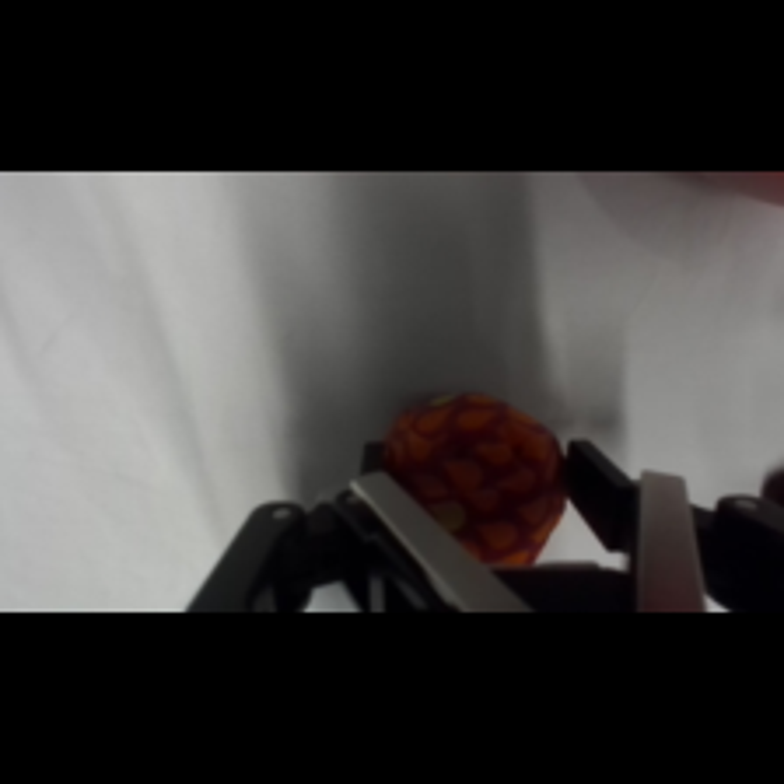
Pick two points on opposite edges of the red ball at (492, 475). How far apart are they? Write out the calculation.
True size ≈ 5.8 cm
Opposite edges: (421, 407), (550, 531)
Apparent size = sqrt((550 - 421)^2 + (531 - 407)^2) = 179 px
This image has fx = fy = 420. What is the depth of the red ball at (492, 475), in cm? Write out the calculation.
Distance from the camera = focal length * true size / apparent size = 420 * 5.8 / 179 = 13.6 cm
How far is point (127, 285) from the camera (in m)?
0.162
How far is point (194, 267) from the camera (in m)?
0.161
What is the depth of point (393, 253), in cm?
16.1
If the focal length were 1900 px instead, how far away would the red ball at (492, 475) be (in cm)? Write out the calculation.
Distance from the camera = focal length * true size / apparent size = 1900 * 5.8 / 179 = 61.6 cm
